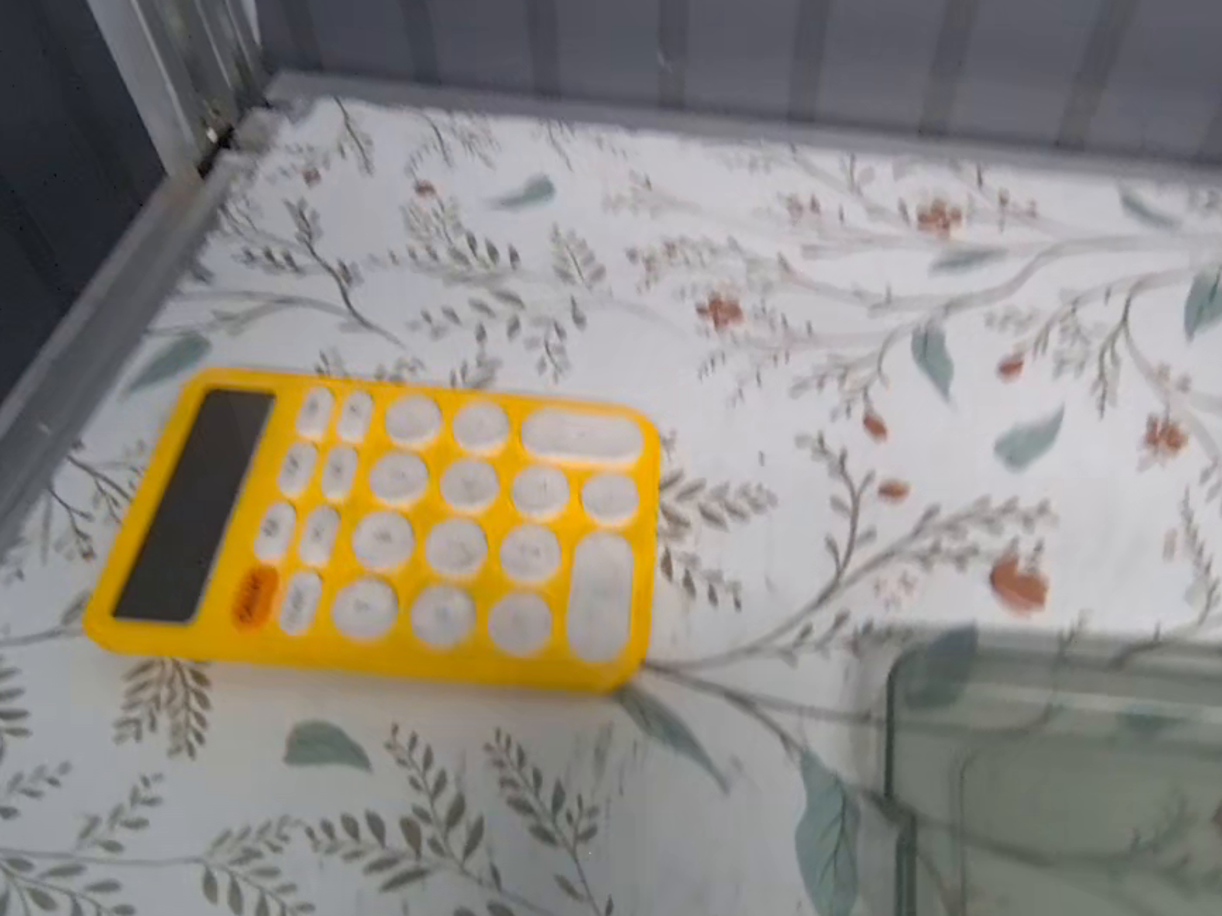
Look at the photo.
In this picture, how far from the camera is the yellow calculator, in m? Round it. Reply in plain English. Answer: The depth is 0.25 m.
In the real world, how long is the yellow calculator, in m? Round it. Reply in plain English. Answer: Probably 0.14 m.
